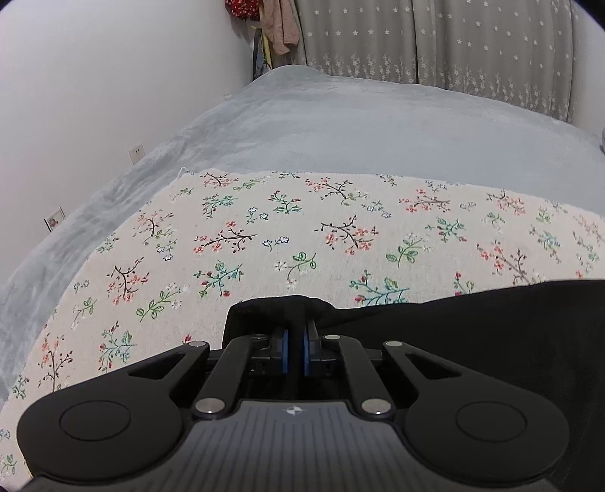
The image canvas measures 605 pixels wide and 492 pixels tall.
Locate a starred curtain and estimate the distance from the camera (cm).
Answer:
(472, 49), 125.7 cm

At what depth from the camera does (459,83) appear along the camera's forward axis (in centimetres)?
144.6

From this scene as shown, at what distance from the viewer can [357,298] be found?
184 mm

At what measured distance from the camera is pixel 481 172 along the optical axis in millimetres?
303

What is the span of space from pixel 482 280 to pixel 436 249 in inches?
1.79

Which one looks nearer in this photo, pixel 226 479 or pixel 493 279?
pixel 226 479

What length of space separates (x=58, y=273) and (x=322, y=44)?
2.17 m

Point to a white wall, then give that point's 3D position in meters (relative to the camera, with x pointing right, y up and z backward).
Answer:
(94, 94), at (-0.823, 0.670, -0.799)

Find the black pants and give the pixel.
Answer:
(472, 325)

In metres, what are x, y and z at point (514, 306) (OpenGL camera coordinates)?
(0.149, -0.033, -0.147)

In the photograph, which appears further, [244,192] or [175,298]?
[244,192]

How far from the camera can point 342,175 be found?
31.1 centimetres

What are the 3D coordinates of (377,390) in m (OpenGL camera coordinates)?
(0.021, -0.034, -0.065)

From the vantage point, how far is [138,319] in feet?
0.65

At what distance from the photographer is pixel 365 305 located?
0.18m

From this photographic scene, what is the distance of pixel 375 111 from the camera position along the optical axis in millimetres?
521

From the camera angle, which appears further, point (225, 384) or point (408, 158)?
point (408, 158)

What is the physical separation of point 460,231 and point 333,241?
0.375 feet

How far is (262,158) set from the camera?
0.39 m

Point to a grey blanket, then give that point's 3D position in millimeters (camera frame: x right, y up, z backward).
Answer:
[359, 125], at (116, 234, -454)

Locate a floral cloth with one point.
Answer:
[264, 235]

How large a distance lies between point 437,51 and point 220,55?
147.2cm
